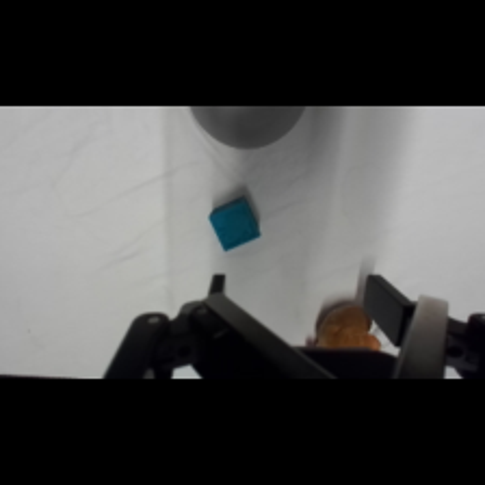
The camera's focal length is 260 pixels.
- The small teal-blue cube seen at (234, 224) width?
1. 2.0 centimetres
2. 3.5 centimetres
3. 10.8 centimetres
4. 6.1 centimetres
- 4
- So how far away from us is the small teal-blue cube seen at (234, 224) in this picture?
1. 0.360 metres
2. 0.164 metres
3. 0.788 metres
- 1
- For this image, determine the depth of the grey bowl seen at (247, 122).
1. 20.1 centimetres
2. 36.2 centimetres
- 2
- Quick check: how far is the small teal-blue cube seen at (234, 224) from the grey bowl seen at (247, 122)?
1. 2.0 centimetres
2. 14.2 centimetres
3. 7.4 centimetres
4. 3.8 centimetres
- 2
